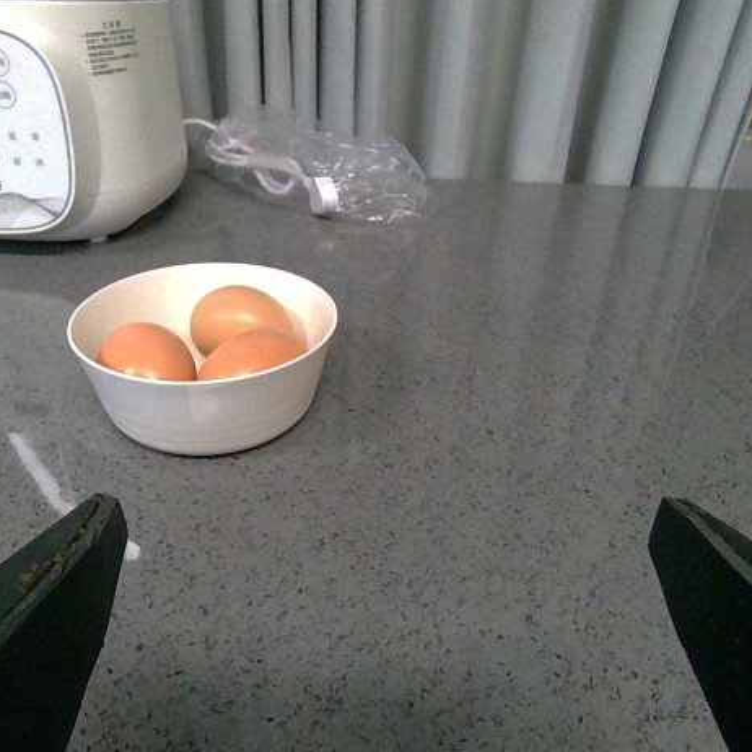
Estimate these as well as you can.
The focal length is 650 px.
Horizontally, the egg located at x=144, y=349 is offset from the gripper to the left.
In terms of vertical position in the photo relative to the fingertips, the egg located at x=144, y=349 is further up.
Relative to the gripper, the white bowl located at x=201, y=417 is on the left.
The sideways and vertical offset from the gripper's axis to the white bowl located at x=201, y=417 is 57 mm left and 75 mm down.
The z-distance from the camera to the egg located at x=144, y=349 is 276 mm.
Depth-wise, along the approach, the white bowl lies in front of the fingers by 136 mm.
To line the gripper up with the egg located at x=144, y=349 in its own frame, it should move 85 mm left and 61 mm down.
